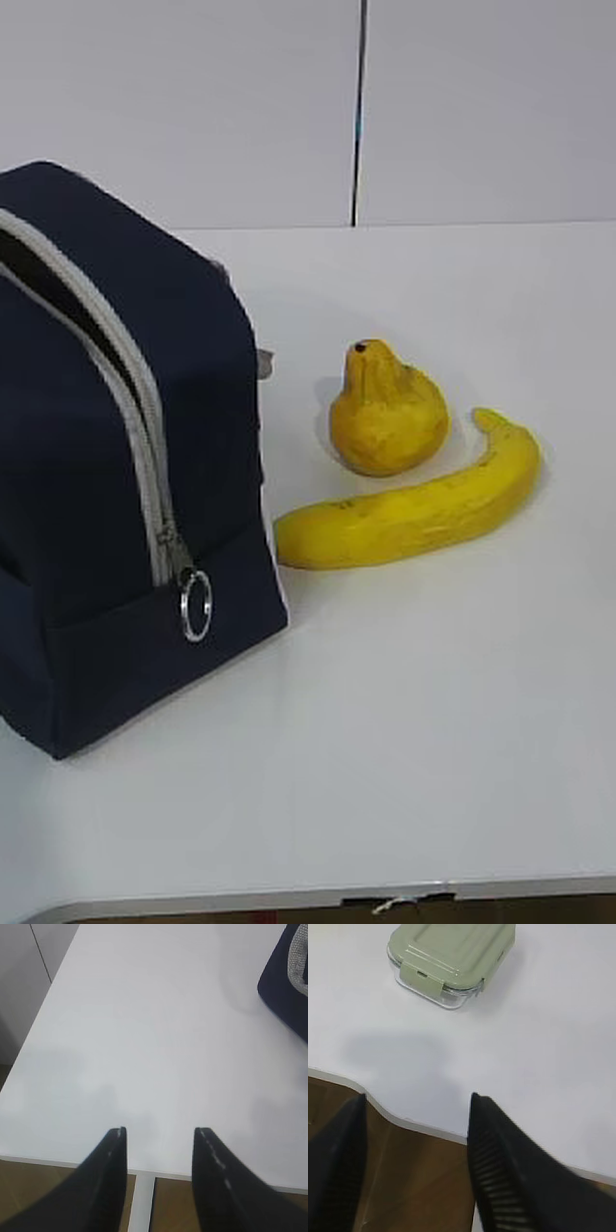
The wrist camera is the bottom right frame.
**What is the current distance between the fingertips and the lunch box at pixel (451, 944)? (Unit: centimetres) Format: JSON**
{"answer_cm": 29.2}

